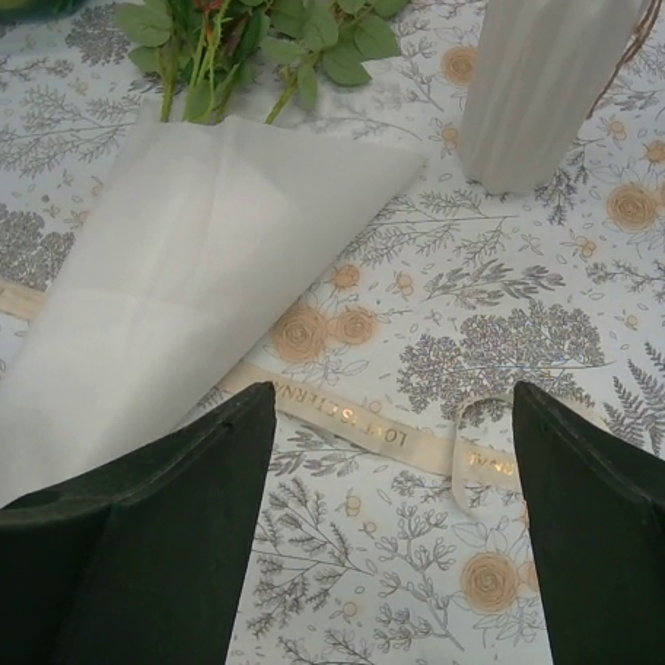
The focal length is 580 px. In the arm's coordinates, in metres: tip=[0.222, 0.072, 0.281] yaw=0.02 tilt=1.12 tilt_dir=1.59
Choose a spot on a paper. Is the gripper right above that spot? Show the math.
Paper: at (216, 223)
Going straight down, the gripper lands at: (396, 438)
Offset right in the image ≈ -0.118 m
Offset up in the image ≈ 0.136 m
Image right, in the arm's axes = (cos(yaw), sin(yaw)) = (cos(0.02), sin(0.02)) = (1.000, 0.020)
Image up, in the arm's axes = (-sin(yaw), cos(yaw)) = (-0.020, 1.000)
Move = offset right × image right + offset up × image up = -0.118 × (1.000, 0.020) + 0.136 × (-0.020, 1.000) = (-0.121, 0.134) m
New position = tip + move = (0.222, 0.072) + (-0.121, 0.134) = (0.101, 0.206) m
Length of the move = √((-0.121)² + 0.134²) = 0.181 m
Lined up (within 0.02 m)? 0.181 ≥ 0.02, so no
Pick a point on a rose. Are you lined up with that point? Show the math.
Rose: at (489, 576)
Going straight down, the gripper lands at: (396, 438)
Offset right in the image ≈ 0.063 m
Offset up in the image ≈ -0.093 m
Image right, in the arm's axes = (cos(yaw), sin(yaw)) = (cos(0.02), sin(0.02)) = (1.000, 0.020)
Image up, in the arm's axes = (-sin(yaw), cos(yaw)) = (-0.020, 1.000)
Move = offset right × image right + offset up × image up = 0.063 × (1.000, 0.020) + (-0.093) × (-0.020, 1.000) = (0.065, -0.092) m
New position = tip + move = (0.222, 0.072) + (0.065, -0.092) = (0.287, -0.020) m
Length of the move = √(0.065² + (-0.092)²) = 0.113 m
Lined up (within 0.02 m)? 0.113 ≥ 0.02, so no
